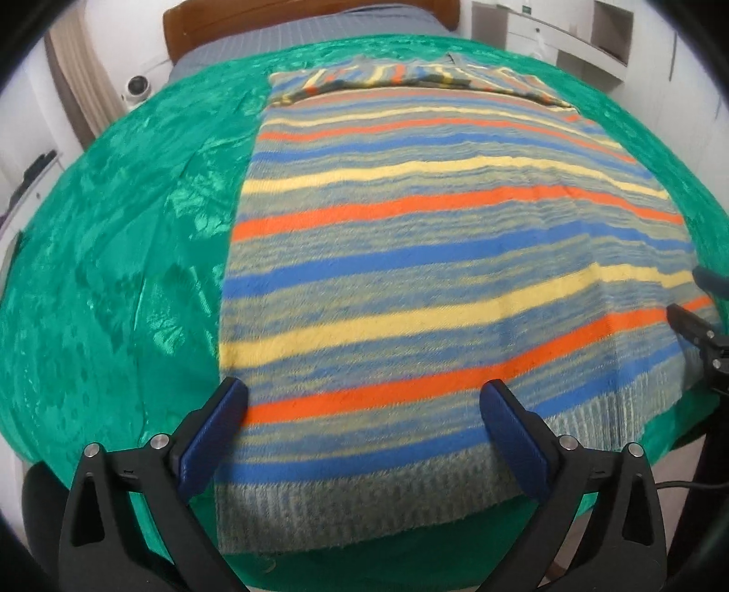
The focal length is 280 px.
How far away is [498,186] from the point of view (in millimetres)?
125

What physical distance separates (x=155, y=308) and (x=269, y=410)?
7.6 centimetres

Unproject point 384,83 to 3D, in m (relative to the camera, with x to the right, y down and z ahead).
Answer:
(0.025, -0.218, 0.220)

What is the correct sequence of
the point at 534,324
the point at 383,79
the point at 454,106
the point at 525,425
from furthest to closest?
1. the point at 383,79
2. the point at 454,106
3. the point at 534,324
4. the point at 525,425

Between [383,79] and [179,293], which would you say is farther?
[383,79]

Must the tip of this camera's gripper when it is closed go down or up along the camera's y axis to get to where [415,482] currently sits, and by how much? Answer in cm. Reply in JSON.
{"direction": "down", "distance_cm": 2.2}

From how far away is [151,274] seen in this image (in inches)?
4.50

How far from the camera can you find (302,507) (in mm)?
71

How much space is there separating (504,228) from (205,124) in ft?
0.94

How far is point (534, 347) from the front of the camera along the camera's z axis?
87 millimetres

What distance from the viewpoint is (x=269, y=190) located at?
132mm

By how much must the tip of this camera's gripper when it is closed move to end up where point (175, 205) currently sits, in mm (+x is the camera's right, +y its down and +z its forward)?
(-113, -94, 9)

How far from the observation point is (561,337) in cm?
8.6

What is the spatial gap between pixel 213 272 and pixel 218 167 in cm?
9.2

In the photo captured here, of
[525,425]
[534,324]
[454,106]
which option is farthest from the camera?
[454,106]

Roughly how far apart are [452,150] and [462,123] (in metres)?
0.05

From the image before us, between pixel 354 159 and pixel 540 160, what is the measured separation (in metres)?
0.12

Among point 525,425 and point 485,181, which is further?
point 485,181

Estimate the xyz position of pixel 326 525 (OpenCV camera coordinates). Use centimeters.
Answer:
(-1.0, 7.0, 6.8)

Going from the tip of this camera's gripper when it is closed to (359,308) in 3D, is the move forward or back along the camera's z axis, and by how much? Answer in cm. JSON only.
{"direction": "back", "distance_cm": 3.3}

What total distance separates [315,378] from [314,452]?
0.03 metres

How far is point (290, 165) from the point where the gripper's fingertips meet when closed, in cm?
11.9

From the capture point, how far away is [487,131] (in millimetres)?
159

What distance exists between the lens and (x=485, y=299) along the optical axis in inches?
3.77

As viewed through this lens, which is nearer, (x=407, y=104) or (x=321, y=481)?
(x=321, y=481)

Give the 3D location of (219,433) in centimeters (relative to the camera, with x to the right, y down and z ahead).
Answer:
(-4.3, 4.0, 7.1)

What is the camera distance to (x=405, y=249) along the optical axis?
109 millimetres
